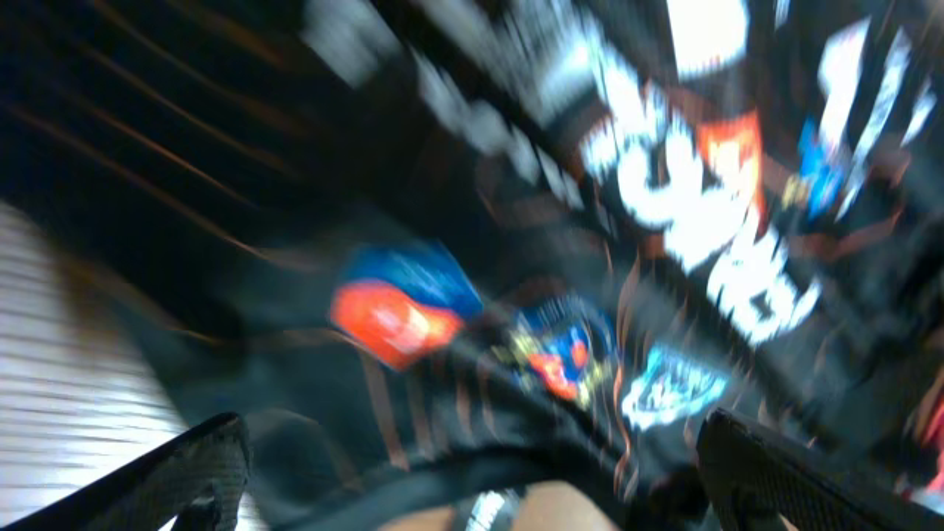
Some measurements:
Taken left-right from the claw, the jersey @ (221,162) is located 0.06 metres left.
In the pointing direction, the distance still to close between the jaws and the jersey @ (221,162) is 0.04 metres.
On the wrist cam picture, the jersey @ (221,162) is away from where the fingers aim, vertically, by 0.04 metres up.
